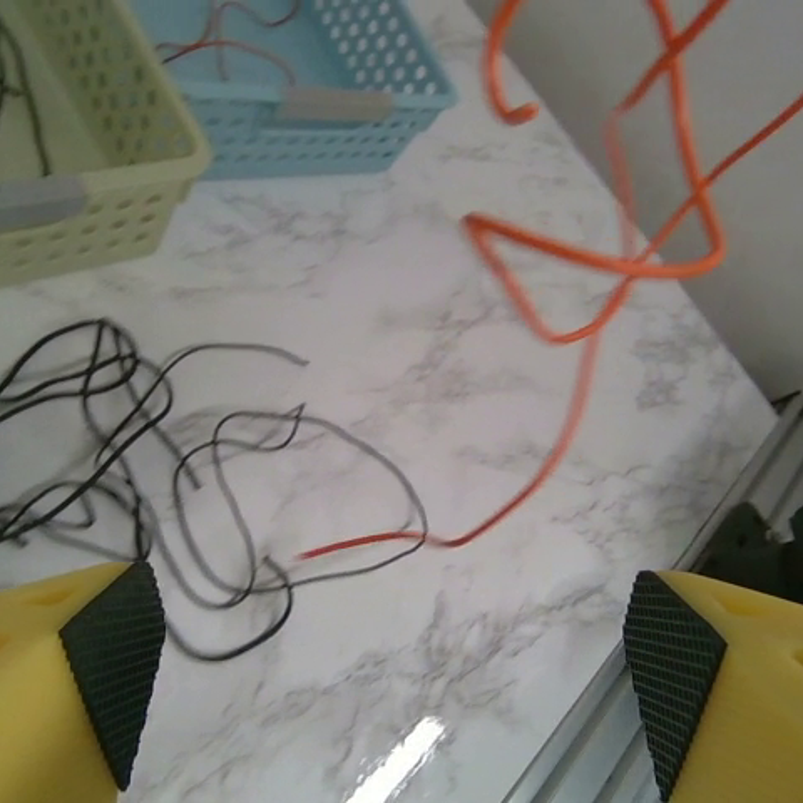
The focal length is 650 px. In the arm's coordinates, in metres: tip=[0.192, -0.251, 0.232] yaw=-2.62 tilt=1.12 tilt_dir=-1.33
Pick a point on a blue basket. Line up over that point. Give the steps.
Blue basket: at (388, 101)
Spot straight below the gripper: (129, 715)
Error right in the picture ≈ 0.065 m
Error up in the picture ≈ 0.332 m
Picture right, in the arm's axes = (cos(yaw), sin(yaw)) = (cos(-2.62), sin(-2.62)) = (-0.867, -0.498)
Picture up, in the arm's axes = (-sin(yaw), cos(yaw)) = (0.498, -0.867)
Move = error right × picture right + error up × picture up = 0.065 × (-0.867, -0.498) + 0.332 × (0.498, -0.867) = (0.109, -0.320) m
Goal = tip + move = (0.192, -0.251) + (0.109, -0.320) = (0.301, -0.571) m
Length of the move = √(0.109² + (-0.320)²) = 0.338 m
Lined up before the move (within 0.02 m)? 0.338 ≥ 0.02, so no
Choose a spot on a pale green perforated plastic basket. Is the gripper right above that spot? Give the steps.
Pale green perforated plastic basket: at (129, 149)
Spot straight below the gripper: (129, 715)
Error right in the picture ≈ -0.062 m
Error up in the picture ≈ 0.267 m
Picture right, in the arm's axes = (cos(yaw), sin(yaw)) = (cos(-2.62), sin(-2.62)) = (-0.867, -0.498)
Picture up, in the arm's axes = (-sin(yaw), cos(yaw)) = (0.498, -0.867)
Move = error right × picture right + error up × picture up = -0.062 × (-0.867, -0.498) + 0.267 × (0.498, -0.867) = (0.187, -0.201) m
Goal = tip + move = (0.192, -0.251) + (0.187, -0.201) = (0.379, -0.452) m
Length of the move = √(0.187² + (-0.201)²) = 0.275 m
Lined up (within 0.02 m)? 0.275 ≥ 0.02, so no
